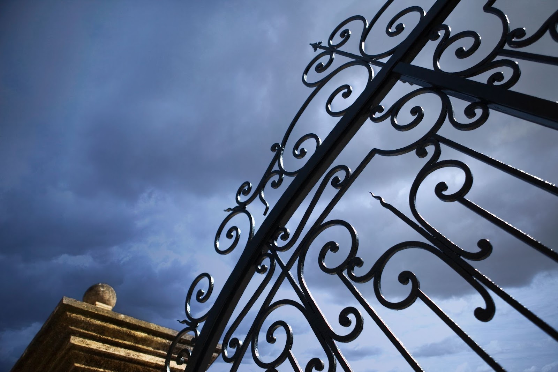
Depth to the stone sphere ornament seen at x=100, y=296, please. Round it.
roughly 4.7 meters
Out of the point at x=508, y=103 and the point at x=221, y=318, which is closer in?
the point at x=508, y=103
What's the camera depth reading for the point at x=511, y=36? Round it.
roughly 3.2 meters
Distance from the stone sphere ornament seen at x=100, y=296 to the point at x=269, y=240? Round it.
roughly 1.9 meters
What's the depth of the point at x=269, y=240 in this frame? Round it.
roughly 3.8 meters
How far is the point at x=508, y=103 from the point at x=221, y=318? Round it.
roughly 2.5 meters
